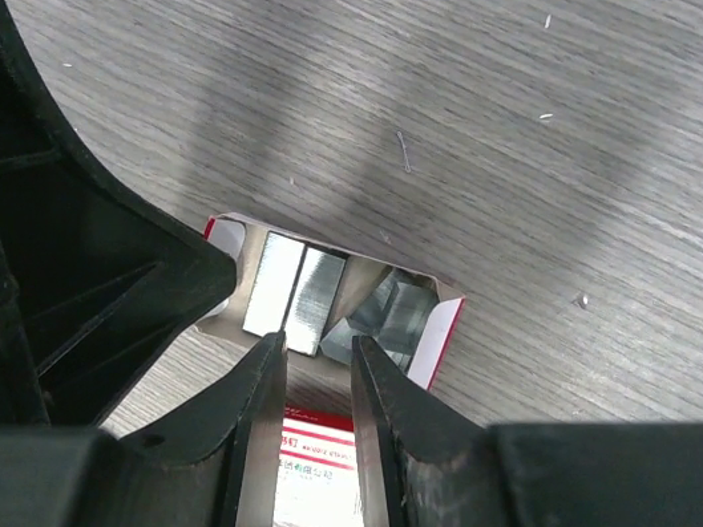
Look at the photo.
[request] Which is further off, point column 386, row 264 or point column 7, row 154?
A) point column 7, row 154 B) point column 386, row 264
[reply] B
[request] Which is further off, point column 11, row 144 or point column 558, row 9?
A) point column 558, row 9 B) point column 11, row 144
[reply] A
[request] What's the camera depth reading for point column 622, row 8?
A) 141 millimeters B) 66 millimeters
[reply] A
